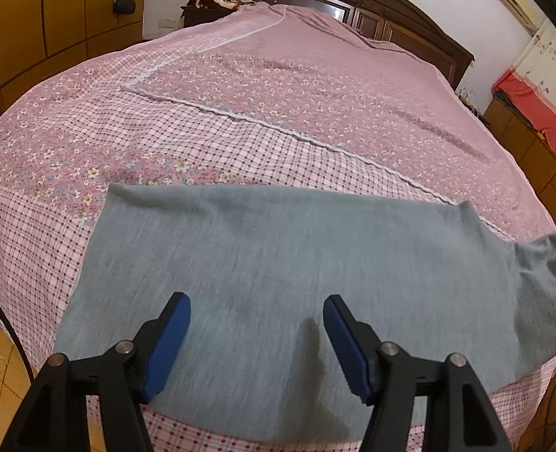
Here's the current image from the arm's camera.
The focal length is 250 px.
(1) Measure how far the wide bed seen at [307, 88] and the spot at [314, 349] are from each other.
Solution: 33.9cm
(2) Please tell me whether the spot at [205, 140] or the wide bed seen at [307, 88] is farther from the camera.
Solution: the wide bed seen at [307, 88]
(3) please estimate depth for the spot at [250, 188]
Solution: 18.0cm
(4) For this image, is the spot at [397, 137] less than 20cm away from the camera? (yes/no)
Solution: no
